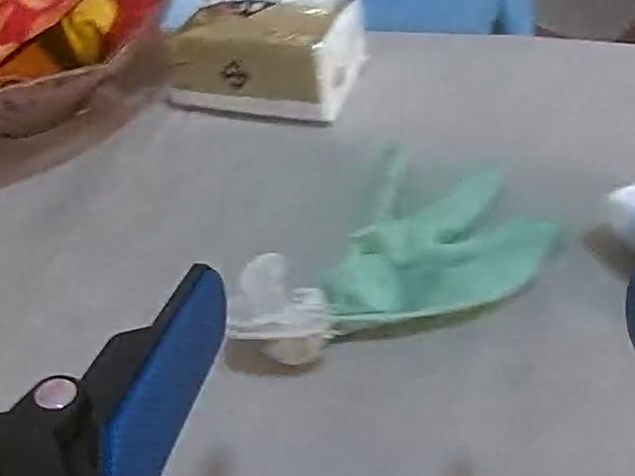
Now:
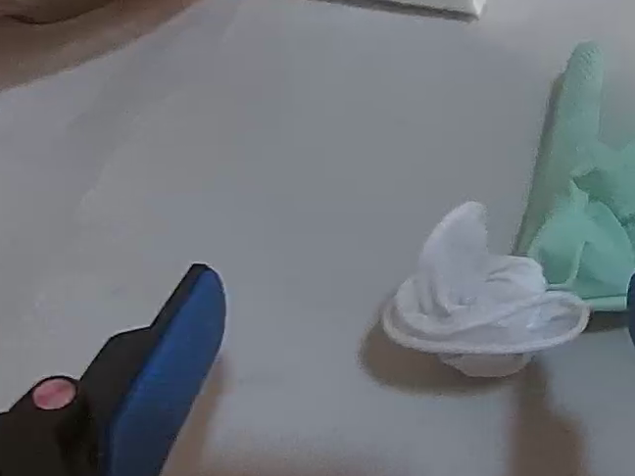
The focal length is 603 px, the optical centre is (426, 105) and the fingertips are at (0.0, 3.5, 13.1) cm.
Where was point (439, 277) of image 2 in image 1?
[251, 299]
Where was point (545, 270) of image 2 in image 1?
[326, 296]
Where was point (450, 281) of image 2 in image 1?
[260, 301]
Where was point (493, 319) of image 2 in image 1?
[277, 319]
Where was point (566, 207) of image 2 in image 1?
[348, 257]
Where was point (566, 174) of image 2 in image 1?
[350, 237]
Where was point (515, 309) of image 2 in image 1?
[290, 315]
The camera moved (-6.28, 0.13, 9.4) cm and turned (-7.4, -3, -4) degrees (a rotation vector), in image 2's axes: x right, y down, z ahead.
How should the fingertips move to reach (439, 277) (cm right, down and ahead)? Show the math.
Same point in image 1: (251, 299)
Lens distortion: too large to triangulate
Depth by eye ≈ 13.0 cm
Right of the camera = (x − centre x) × depth / focal length = (439 − 426) × 13.0 / 603 = 0.3 cm
Down from the camera = (y − centre y) × depth / focal length = (277 − 105) × 13.0 / 603 = 3.7 cm
From the fingertips = (right, down, depth) − fingertips = (0.3, 3.7, 13.0) − (0.0, 3.5, 13.1) = (0.3, 0.2, -0.1) cm
Between the fingers? yes
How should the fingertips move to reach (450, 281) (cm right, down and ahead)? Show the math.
Same point in image 1: (260, 301)
Lens distortion: too large to triangulate
Depth by eye ≈ 13.0 cm
Right of the camera = (x − centre x) × depth / focal length = (450 − 426) × 13.0 / 603 = 0.5 cm
Down from the camera = (y − centre y) × depth / focal length = (281 − 105) × 13.0 / 603 = 3.8 cm
From the fingertips = (right, down, depth) − fingertips = (0.5, 3.8, 13.0) − (0.0, 3.5, 13.1) = (0.5, 0.3, -0.1) cm
Between the fingers? yes
